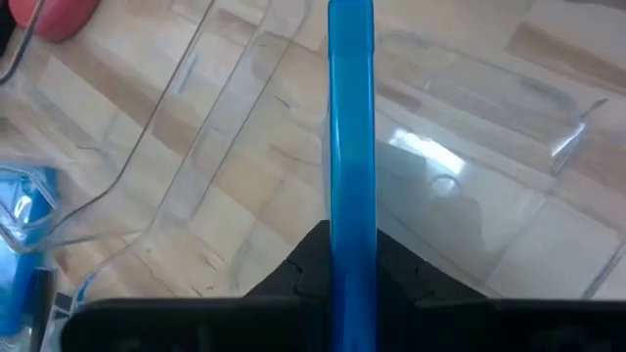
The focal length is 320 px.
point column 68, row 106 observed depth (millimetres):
353
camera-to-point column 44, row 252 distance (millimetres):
336
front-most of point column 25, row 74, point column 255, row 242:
point column 255, row 242
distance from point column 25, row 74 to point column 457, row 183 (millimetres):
508
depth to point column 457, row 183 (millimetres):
192
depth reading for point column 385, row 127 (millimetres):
212
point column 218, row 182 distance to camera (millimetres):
259
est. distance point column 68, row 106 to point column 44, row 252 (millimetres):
161
